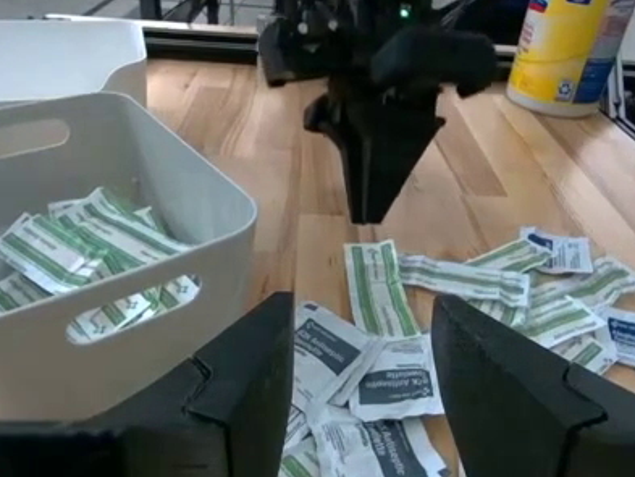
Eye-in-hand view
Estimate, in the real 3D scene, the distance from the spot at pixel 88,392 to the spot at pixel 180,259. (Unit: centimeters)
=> Around 7.4 cm, point to point.
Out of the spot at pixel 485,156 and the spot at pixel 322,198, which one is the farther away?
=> The spot at pixel 485,156 lies farther out.
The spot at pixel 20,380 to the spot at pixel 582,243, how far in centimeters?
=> The distance is about 36.0 cm.
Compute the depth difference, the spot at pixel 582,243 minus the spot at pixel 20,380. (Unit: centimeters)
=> Roughly 17.1 cm farther from the camera.
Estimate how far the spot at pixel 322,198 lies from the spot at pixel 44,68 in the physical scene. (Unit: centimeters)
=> Straight line: 28.4 cm.
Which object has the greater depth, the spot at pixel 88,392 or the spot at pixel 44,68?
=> The spot at pixel 44,68.
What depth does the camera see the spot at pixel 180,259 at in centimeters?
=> Somewhere near 22.0 cm.
